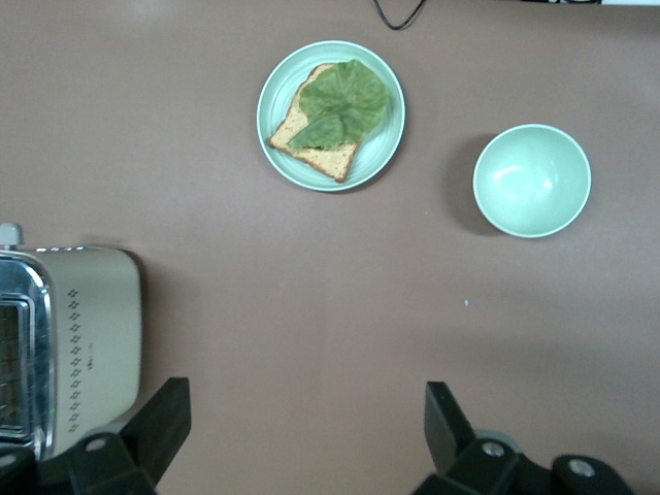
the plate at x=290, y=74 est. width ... 19.8 centimetres
